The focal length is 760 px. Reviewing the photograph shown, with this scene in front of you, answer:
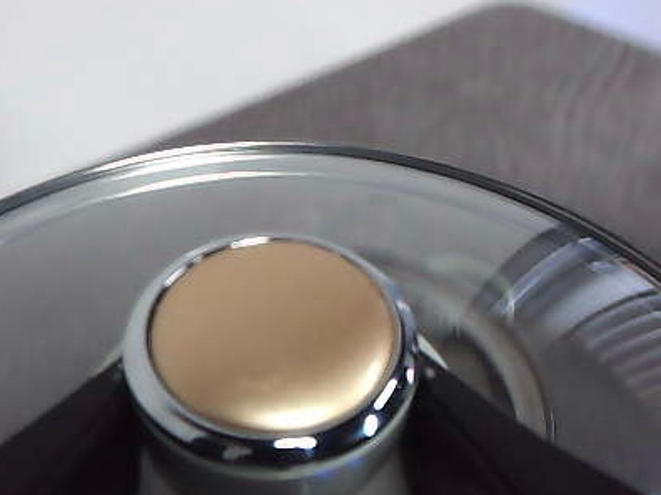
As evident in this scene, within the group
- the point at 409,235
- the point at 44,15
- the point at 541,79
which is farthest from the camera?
the point at 541,79

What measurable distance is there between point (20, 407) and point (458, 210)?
0.123 m

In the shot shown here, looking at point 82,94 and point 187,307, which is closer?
point 187,307

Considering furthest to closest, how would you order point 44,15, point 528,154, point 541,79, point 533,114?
point 541,79 > point 533,114 > point 528,154 > point 44,15

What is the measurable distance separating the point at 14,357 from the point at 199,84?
0.694m

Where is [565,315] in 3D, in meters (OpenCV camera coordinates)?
(0.057, 0.017, 0.193)

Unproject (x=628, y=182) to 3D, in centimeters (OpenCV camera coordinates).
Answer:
(29.0, -6.4, 76.6)

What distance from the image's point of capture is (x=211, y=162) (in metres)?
0.217

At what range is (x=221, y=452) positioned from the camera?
0.299ft

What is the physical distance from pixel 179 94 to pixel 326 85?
18.8 centimetres

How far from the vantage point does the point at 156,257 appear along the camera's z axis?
20.0cm

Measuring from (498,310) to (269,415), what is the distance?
11.6 centimetres

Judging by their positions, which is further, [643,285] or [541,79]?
[541,79]

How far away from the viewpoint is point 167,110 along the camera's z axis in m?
0.830

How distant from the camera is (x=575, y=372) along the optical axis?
0.187 metres

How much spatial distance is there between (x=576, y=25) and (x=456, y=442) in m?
1.025

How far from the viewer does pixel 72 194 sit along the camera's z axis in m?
0.207

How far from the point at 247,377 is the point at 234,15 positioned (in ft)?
2.552

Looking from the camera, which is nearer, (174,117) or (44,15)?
(44,15)

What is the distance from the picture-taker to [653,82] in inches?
35.87

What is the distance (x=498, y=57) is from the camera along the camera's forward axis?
3.161 feet

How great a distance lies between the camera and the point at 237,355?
0.325 feet

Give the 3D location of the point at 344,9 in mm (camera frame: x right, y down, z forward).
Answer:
(17, -291, 917)
